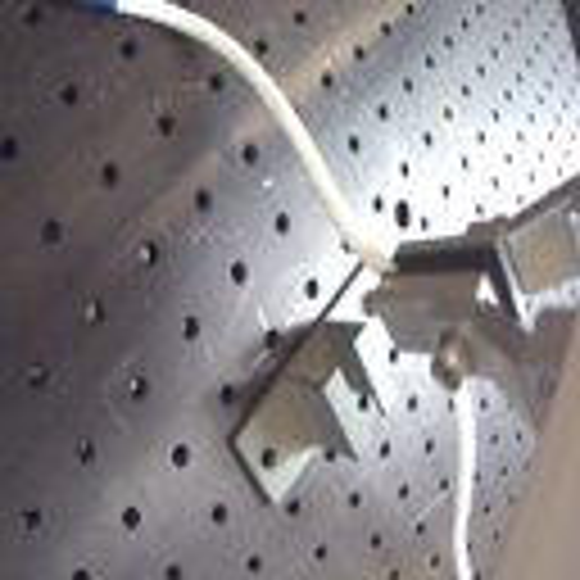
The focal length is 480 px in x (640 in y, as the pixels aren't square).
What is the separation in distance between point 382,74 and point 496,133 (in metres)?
0.108

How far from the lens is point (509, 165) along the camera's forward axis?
0.966ft

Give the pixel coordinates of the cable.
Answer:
(305,147)

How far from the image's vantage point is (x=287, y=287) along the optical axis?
0.190 m

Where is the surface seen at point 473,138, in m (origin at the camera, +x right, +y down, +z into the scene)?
(0.108, -0.070, 0.268)

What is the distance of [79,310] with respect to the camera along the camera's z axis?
0.143 meters

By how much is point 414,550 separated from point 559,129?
282 millimetres

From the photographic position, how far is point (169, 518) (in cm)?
16.1

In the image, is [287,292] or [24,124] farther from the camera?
[287,292]

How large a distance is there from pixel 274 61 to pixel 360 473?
0.143 metres

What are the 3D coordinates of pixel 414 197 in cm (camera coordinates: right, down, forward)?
(6.1, -3.7, 23.5)

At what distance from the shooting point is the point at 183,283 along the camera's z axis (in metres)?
0.164

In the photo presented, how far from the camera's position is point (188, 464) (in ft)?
0.543

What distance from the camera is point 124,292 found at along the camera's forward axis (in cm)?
15.2

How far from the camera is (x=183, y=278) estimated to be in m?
0.164

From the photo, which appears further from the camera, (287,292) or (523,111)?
(523,111)

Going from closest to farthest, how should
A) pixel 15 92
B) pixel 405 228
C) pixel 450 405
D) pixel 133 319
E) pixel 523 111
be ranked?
pixel 15 92
pixel 133 319
pixel 405 228
pixel 450 405
pixel 523 111

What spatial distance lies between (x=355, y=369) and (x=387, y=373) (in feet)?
0.043
